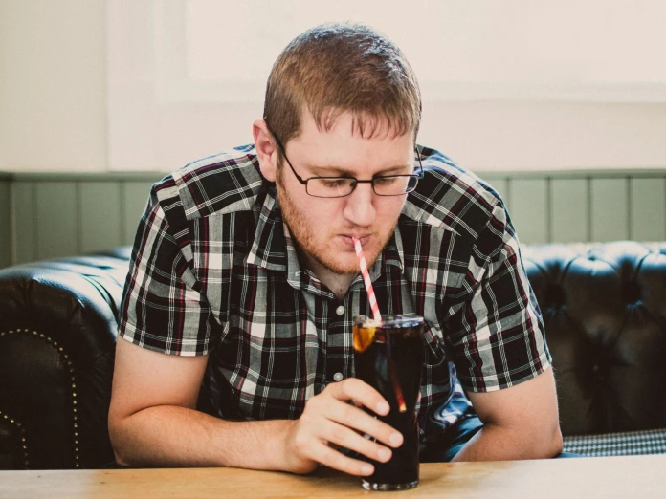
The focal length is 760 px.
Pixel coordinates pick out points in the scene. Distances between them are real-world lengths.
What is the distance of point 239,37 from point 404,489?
2035mm

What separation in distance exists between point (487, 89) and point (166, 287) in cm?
168

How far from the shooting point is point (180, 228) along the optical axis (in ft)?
4.31

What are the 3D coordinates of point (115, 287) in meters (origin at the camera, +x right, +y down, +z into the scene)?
(-0.46, 0.08, 1.61)

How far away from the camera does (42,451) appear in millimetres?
1382

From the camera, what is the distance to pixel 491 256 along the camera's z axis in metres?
1.32

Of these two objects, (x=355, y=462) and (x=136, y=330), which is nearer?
(x=355, y=462)

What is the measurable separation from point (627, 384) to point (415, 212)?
929 millimetres

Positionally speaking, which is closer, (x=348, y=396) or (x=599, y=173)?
(x=348, y=396)

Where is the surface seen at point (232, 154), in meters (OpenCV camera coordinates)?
(-0.19, -0.18, 1.46)

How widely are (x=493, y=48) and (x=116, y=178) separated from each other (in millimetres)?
1375

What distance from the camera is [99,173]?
255 cm

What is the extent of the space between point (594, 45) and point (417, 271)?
5.58ft

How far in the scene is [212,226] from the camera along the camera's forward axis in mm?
1325

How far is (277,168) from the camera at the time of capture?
1310mm

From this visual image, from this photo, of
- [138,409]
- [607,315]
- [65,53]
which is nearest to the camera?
[138,409]

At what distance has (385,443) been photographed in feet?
2.96

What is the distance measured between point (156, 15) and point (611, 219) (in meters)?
1.72

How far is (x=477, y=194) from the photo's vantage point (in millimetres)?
1382

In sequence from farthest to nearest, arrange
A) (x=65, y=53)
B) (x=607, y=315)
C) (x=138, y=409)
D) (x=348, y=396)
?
(x=65, y=53) → (x=607, y=315) → (x=138, y=409) → (x=348, y=396)

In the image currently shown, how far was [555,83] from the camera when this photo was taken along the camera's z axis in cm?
265

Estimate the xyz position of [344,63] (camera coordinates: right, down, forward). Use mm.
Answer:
(17, -291, 1183)

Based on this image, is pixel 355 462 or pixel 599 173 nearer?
pixel 355 462
